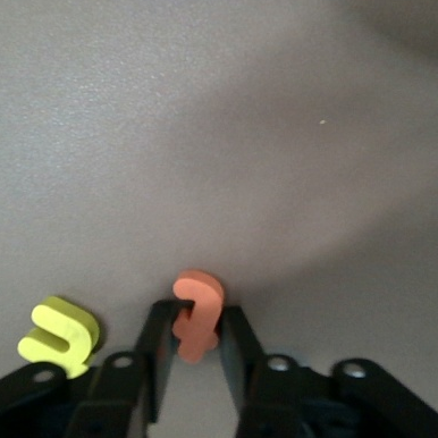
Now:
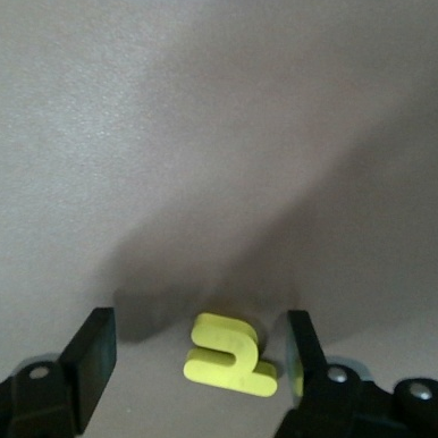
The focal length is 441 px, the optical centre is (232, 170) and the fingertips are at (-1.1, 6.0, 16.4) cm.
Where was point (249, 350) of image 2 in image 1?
[83, 339]
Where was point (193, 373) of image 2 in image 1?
[28, 352]
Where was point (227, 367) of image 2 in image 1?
[61, 351]
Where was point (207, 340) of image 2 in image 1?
[46, 323]
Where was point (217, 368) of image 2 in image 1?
[52, 351]
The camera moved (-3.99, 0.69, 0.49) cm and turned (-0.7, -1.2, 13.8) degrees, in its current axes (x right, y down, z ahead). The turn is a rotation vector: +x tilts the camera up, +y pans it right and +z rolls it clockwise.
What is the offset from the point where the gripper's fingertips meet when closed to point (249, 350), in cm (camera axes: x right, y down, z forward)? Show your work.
Match in image 1: (83, 339)
Lens distortion: small
Without the rotation = (83, 339) rotated by (0.7, 1.2, -13.8) degrees = (137, 361)
Disparity in x = 137 - 249 = -112 px
Pixels from centre = 137 - 232 = -95 px
Depth = (focal length * move right - pixels from centre * move ahead) / disparity = (441 * (-3.99) - (-95) * 0.49) / (-112) = (-1759.59 - (-46.55)) / (-112) = -1713.04 / (-112) = 15.3 cm
Right of the camera = (x - centre x) * depth / focal length = (249 - 232) * 15.3 / 441 = 0.6 cm
Down from the camera = (y - centre y) * depth / focal length = (350 - 170) * 15.3 / 441 = 6.2 cm
From the fingertips = (right, down, depth) - fingertips = (0.6, 6.2, 15.3) - (-1.1, 6.0, 16.4) = (1.7, 0.2, -1.1) cm
Between the fingers? yes
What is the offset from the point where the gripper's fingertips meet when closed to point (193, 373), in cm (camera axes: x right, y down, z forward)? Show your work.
Match in image 1: (28, 352)
Lens distortion: small
Without the rotation = (28, 352) rotated by (0.7, 1.2, -13.8) degrees = (88, 386)
Disparity in x = 88 - 193 = -105 px
Pixels from centre = 88 - 232 = -144 px
Depth = (focal length * move right - pixels from centre * move ahead) / disparity = (441 * (-3.99) - (-144) * 0.49) / (-105) = (-1759.59 - (-70.56)) / (-105) = -1689.03 / (-105) = 16.1 cm
Right of the camera = (x - centre x) * depth / focal length = (193 - 232) * 16.1 / 441 = -1.4 cm
Down from the camera = (y - centre y) * depth / focal length = (373 - 170) * 16.1 / 441 = 7.4 cm
From the fingertips = (right, down, depth) - fingertips = (-1.4, 7.4, 16.1) - (-1.1, 6.0, 16.4) = (-0.3, 1.4, -0.3) cm
Between the fingers? maybe
